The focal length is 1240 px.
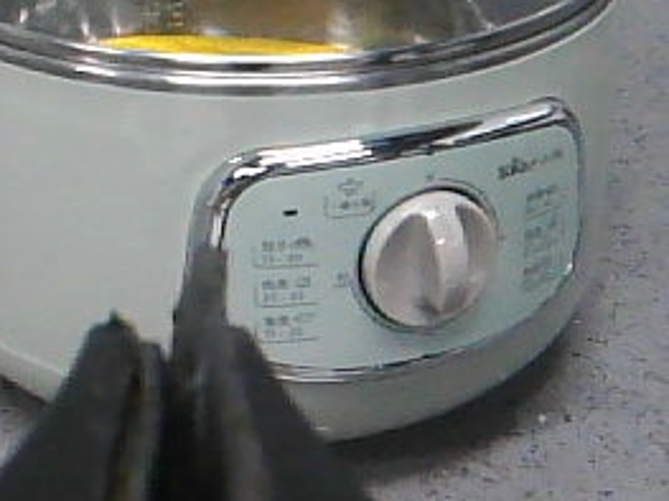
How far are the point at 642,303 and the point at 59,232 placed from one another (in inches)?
8.86

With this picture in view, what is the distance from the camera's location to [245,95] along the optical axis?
31.9 cm

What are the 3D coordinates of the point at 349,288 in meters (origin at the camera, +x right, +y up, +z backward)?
(0.004, -0.010, -0.344)

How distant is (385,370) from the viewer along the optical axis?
363mm

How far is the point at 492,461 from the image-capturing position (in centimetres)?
39.9

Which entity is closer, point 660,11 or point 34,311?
point 34,311

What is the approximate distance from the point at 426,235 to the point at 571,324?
0.14m

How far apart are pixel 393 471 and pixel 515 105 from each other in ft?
0.39

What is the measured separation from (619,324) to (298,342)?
0.514ft

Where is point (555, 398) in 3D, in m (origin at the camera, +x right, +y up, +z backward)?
(0.071, -0.047, -0.426)

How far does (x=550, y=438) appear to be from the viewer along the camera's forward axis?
40.9 centimetres

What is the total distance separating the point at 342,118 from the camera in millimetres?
326

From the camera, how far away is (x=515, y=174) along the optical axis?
0.35 metres

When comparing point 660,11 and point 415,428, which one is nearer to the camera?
point 415,428

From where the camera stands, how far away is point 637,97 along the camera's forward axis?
0.62 meters

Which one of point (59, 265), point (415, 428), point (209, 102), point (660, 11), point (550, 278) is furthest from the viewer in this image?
point (660, 11)

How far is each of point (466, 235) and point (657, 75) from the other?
1.075 feet

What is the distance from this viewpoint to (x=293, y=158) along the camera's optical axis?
32.5 cm

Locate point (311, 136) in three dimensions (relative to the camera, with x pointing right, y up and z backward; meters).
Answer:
(-0.006, 0.030, -0.326)

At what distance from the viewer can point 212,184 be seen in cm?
32.7

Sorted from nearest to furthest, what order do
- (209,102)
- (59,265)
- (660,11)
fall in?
1. (209,102)
2. (59,265)
3. (660,11)

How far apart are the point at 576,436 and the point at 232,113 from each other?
0.16 meters
